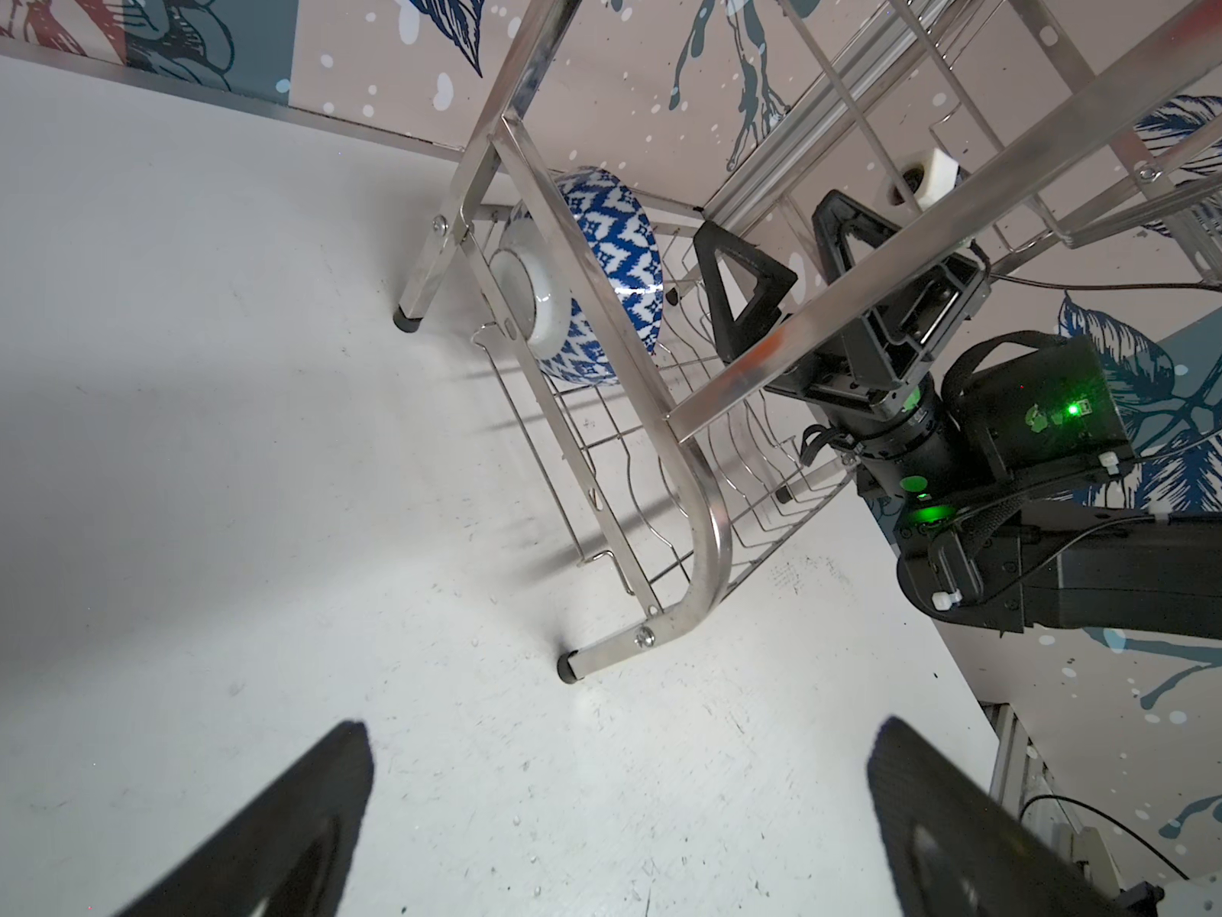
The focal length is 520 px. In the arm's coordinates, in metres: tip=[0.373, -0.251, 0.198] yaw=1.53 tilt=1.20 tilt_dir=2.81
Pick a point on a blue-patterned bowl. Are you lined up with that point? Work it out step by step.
Blue-patterned bowl: pixel (607, 212)
Spot straight below the gripper: (348, 813)
Gap right in the image: about 0.019 m
Gap up in the image: about 0.225 m
Image right, in the arm's axes = (cos(yaw), sin(yaw)) = (cos(1.53), sin(1.53)) = (0.041, 0.999)
Image up, in the arm's axes = (-sin(yaw), cos(yaw)) = (-0.999, 0.041)
Move = gap right * image right + gap up * image up = 0.019 * (0.041, 0.999) + 0.225 * (-0.999, 0.041) = (-0.224, 0.028) m
New position = tip + move = (0.373, -0.251) + (-0.224, 0.028) = (0.149, -0.223) m
Length of the move = sqrt((-0.224)^2 + 0.028^2) = 0.226 m
Lined up (within 0.02 m)? 0.226 >= 0.02, so no
